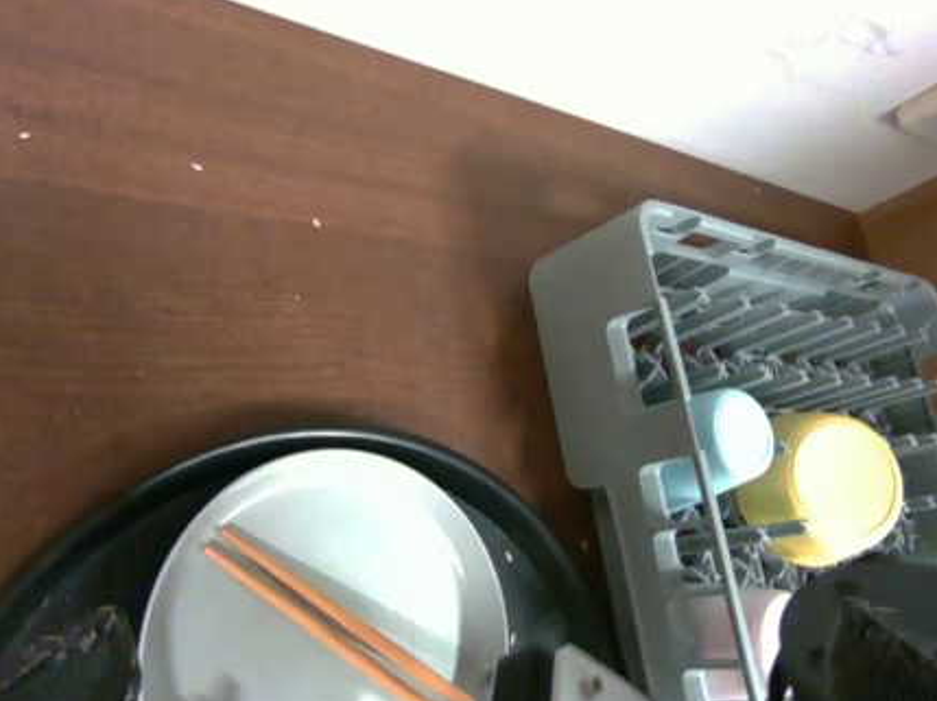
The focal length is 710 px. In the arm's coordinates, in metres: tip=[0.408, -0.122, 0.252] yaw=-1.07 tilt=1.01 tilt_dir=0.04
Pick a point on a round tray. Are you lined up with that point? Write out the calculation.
Round tray: at (99, 566)
Spot straight below the gripper: (115, 669)
Offset right in the image ≈ -0.015 m
Offset up in the image ≈ 0.040 m
Image right, in the arm's axes = (cos(yaw), sin(yaw)) = (cos(-1.07), sin(-1.07)) = (0.480, -0.877)
Image up, in the arm's axes = (-sin(yaw), cos(yaw)) = (0.877, 0.480)
Move = offset right × image right + offset up × image up = -0.015 × (0.480, -0.877) + 0.040 × (0.877, 0.480) = (0.028, 0.032) m
Target = tip + move = (0.408, -0.122) + (0.028, 0.032) = (0.436, -0.090) m
Distance to move = √(0.028² + 0.032²) = 0.043 m
Lined up (within 0.02 m)? 0.043 ≥ 0.02, so no
